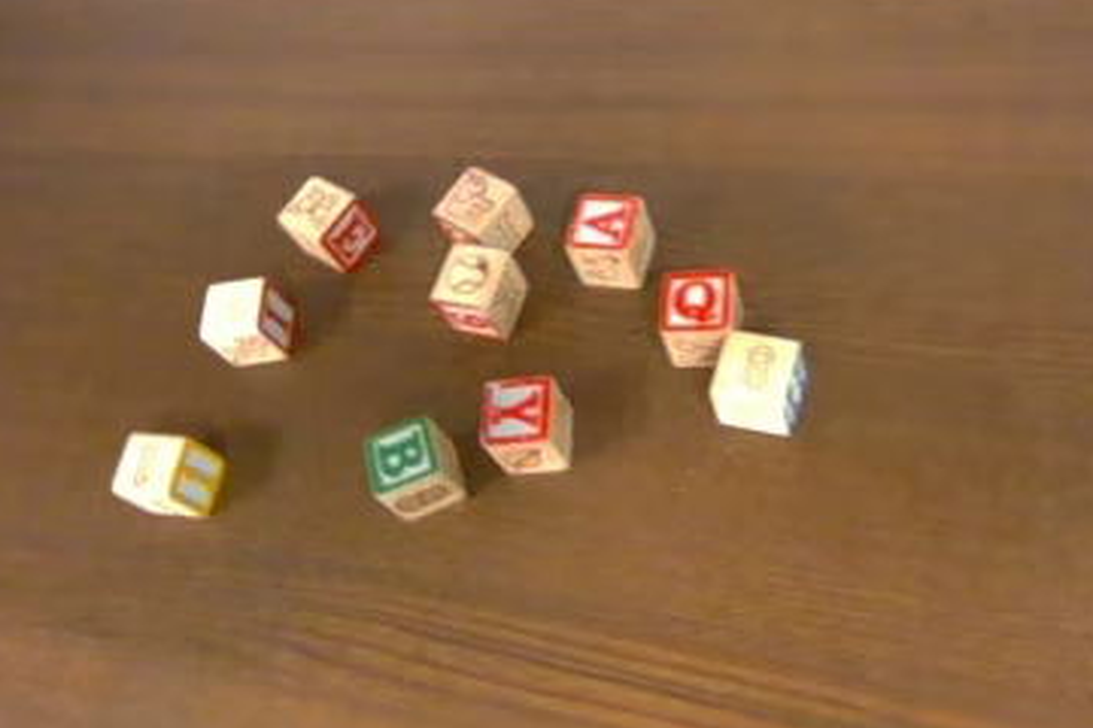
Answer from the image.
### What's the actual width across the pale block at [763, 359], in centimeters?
Roughly 3.8 centimeters.

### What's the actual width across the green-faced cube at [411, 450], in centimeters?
Roughly 3.6 centimeters.

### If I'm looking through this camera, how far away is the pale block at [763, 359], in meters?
Roughly 0.407 meters.

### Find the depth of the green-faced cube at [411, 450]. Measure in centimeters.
Roughly 42.3 centimeters.

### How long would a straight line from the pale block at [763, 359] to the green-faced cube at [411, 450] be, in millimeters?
Roughly 155 millimeters.

